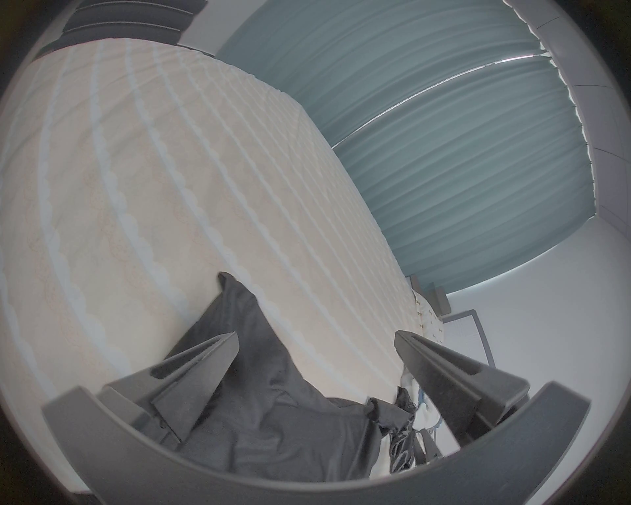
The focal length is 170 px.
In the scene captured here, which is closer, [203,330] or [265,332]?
[203,330]

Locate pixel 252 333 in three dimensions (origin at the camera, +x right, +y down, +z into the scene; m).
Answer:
(-0.066, 0.087, 0.164)

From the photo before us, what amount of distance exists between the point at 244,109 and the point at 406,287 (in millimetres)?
1200

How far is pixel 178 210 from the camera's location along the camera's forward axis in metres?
0.15

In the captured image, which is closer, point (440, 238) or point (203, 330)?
point (203, 330)

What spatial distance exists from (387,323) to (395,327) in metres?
0.08

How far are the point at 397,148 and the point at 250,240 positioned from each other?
128.3 centimetres

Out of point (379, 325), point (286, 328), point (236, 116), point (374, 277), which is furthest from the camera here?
point (374, 277)

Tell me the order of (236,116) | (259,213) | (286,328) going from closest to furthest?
1. (286,328)
2. (259,213)
3. (236,116)

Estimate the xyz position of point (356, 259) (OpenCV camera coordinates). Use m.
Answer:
(0.125, 0.022, 0.505)

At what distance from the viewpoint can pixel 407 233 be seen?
1.31 meters

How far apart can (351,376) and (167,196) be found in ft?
1.30

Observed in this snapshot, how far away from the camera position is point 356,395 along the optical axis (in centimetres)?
25.9

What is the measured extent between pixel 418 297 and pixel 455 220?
68.5 cm

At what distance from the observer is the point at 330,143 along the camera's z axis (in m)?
1.16

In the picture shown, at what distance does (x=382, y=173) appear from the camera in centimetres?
116.1

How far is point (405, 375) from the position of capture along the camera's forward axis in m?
0.46

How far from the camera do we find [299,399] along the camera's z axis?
165 millimetres

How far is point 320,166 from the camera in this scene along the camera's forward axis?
597mm

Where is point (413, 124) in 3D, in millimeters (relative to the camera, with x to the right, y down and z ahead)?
(689, -889, 911)

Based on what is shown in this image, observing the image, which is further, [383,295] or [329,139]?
[329,139]

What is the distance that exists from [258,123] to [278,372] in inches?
20.37

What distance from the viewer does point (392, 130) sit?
98.4 centimetres
